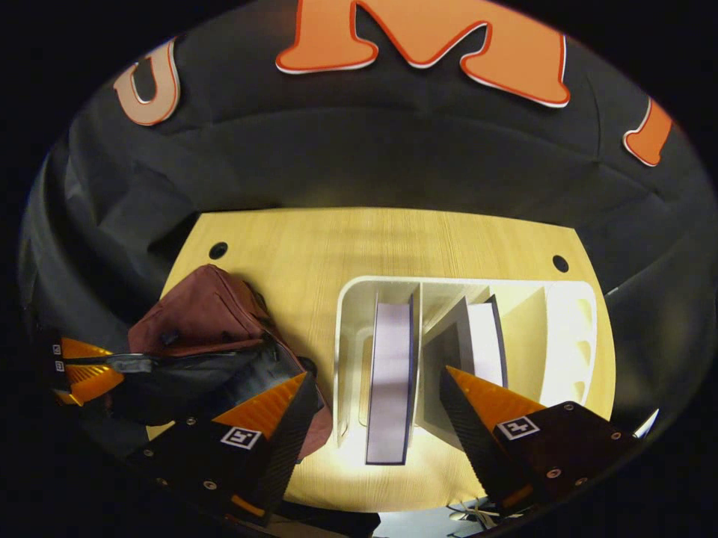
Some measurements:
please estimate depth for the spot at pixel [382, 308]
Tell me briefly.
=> The estimated depth of the spot at pixel [382, 308] from the camera is 19.8 cm.
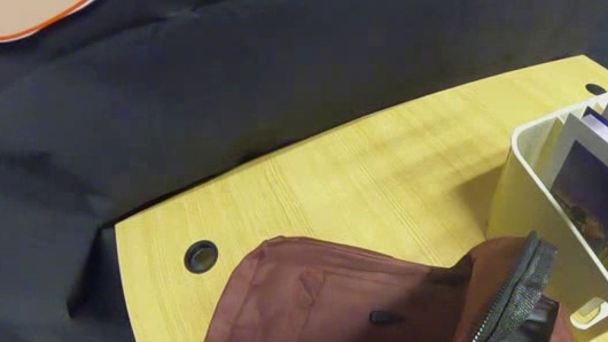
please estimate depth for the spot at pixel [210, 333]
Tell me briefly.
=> The estimated depth of the spot at pixel [210, 333] from the camera is 30.5 cm.
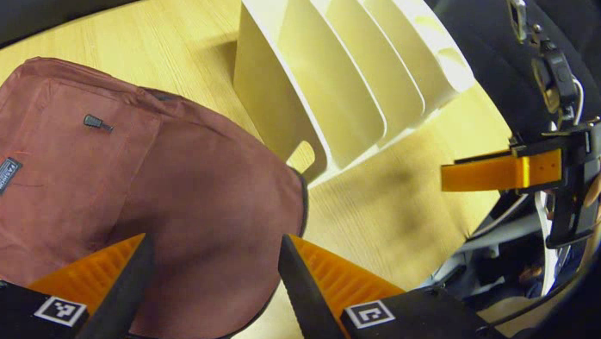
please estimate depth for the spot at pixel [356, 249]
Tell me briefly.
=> The estimated depth of the spot at pixel [356, 249] from the camera is 37.2 cm.
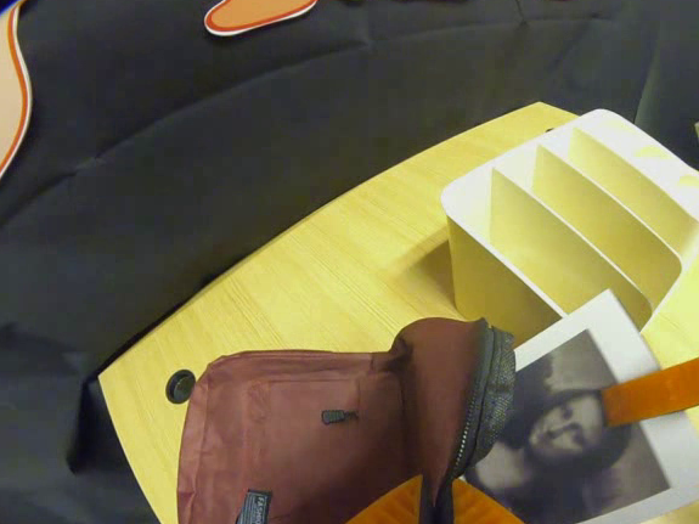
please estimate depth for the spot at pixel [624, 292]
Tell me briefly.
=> The estimated depth of the spot at pixel [624, 292] from the camera is 30.2 cm.
